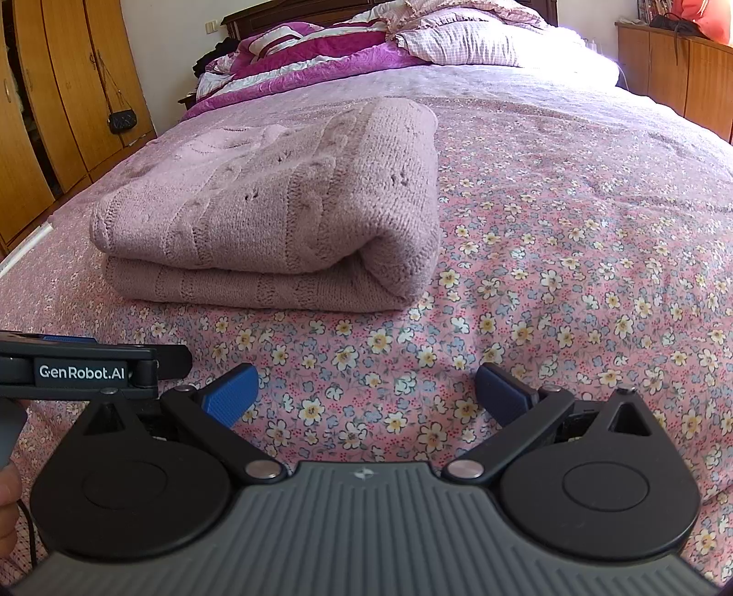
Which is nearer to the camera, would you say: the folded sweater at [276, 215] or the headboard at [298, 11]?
folded sweater
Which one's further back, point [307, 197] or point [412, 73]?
point [412, 73]
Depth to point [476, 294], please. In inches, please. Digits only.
6.5
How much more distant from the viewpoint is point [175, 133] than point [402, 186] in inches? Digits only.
30.2
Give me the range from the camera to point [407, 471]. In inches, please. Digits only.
2.3
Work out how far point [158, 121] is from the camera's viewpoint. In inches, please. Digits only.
85.1
